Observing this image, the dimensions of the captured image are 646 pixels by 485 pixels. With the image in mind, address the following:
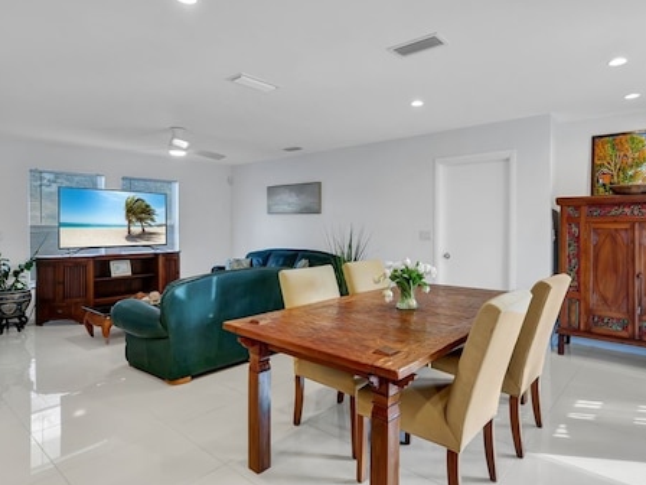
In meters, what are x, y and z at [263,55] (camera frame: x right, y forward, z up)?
(-0.39, 2.72, 1.23)

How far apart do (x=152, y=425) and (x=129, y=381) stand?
2.98ft

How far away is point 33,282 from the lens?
5.55 meters

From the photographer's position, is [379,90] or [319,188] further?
[319,188]

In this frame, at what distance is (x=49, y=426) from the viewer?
8.99ft

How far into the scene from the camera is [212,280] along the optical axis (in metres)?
3.53

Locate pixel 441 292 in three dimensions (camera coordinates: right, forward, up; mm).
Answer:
(947, 3238, -390)

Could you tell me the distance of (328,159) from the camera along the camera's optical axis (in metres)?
6.13

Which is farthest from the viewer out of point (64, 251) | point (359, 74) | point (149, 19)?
point (64, 251)

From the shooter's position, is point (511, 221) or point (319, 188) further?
point (319, 188)

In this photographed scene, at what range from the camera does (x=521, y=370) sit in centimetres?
217

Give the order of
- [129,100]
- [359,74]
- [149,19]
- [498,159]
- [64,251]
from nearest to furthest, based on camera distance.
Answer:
1. [149,19]
2. [359,74]
3. [129,100]
4. [498,159]
5. [64,251]

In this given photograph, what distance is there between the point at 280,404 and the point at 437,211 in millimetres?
2947

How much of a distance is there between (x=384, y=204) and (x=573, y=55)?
3.06 m

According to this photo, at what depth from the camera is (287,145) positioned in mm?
5695

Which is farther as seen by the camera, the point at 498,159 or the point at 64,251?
the point at 64,251

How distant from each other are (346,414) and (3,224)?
5026mm

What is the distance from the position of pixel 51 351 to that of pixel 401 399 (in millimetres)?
3963

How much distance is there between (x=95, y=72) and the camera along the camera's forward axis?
3072mm

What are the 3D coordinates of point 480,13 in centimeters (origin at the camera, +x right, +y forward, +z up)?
(83, 210, 120)

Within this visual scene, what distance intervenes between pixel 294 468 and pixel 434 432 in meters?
0.86

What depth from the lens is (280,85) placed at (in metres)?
3.31

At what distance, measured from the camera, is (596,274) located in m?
3.71
